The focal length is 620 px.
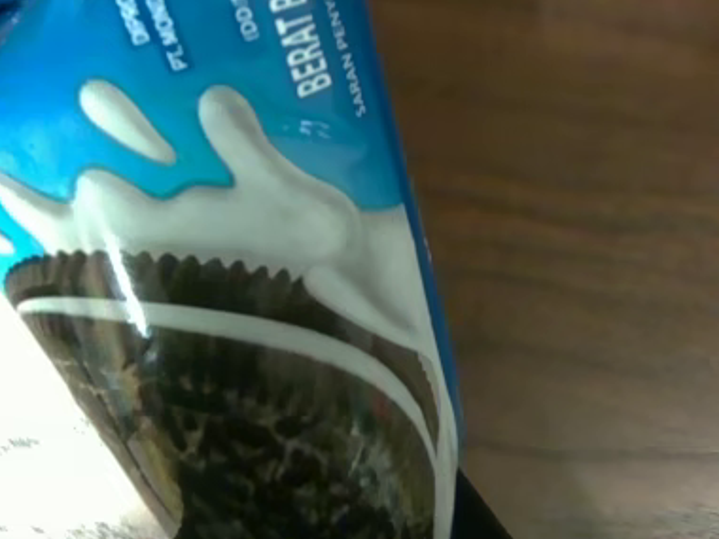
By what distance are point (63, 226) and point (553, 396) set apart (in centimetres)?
8.1

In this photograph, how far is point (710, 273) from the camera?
98 millimetres

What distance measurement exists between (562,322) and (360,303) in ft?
0.172

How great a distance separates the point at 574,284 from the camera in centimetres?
9.9

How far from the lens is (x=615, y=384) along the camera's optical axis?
104 millimetres

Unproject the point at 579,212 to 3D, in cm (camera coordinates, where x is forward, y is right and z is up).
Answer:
(9.5, 3.4, 0.9)

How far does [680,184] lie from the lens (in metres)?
0.094

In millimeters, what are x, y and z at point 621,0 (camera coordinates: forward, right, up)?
(86, 37, 38)

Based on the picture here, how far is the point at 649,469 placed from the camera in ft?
0.357

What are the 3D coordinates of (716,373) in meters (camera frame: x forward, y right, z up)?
(0.103, 0.059, -0.017)

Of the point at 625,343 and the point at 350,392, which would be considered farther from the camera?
the point at 625,343

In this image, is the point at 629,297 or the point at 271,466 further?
the point at 629,297

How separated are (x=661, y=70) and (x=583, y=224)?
0.96 inches

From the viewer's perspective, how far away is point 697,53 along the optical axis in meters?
0.089

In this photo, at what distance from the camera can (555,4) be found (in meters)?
0.086

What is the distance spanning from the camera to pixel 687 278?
99 millimetres

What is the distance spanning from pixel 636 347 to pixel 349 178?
0.067 metres

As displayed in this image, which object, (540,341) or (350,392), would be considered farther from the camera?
(540,341)

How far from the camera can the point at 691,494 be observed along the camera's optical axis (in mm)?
111

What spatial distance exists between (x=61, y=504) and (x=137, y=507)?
14 mm

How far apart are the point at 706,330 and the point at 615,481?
0.031 meters
